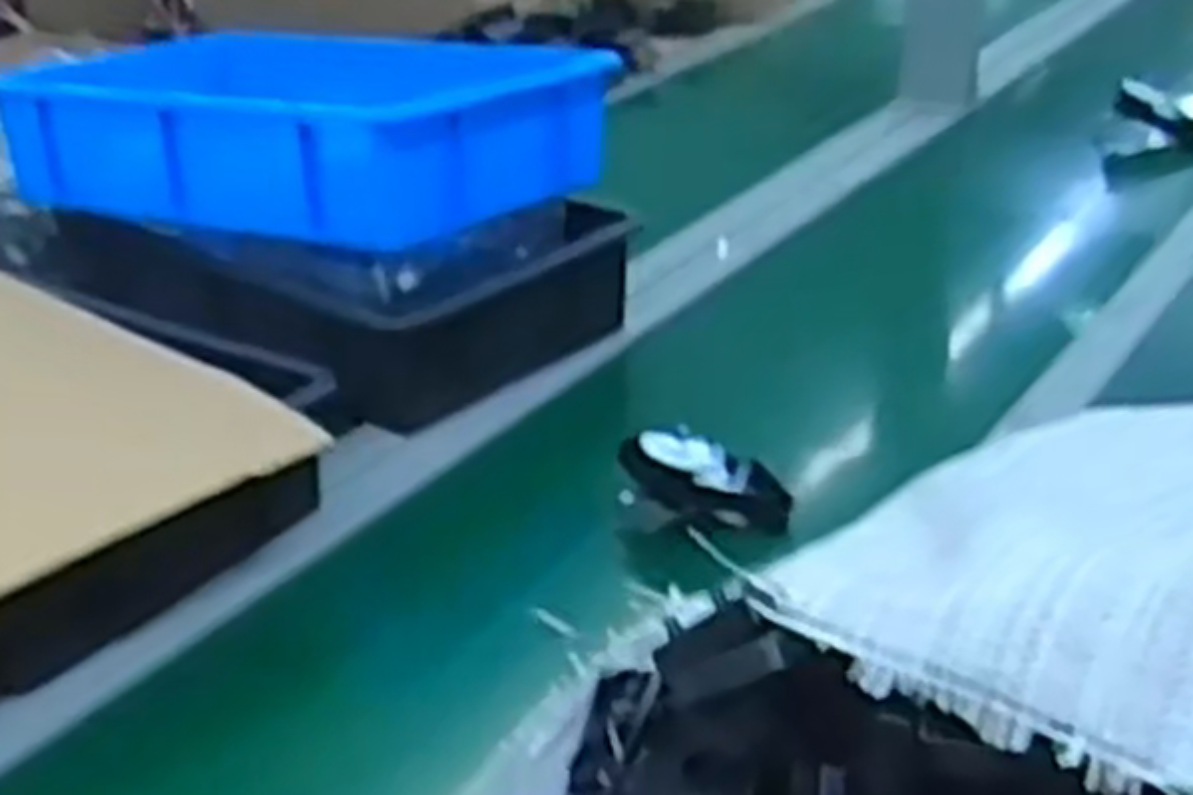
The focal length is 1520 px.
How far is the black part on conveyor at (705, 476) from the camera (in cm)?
94.3
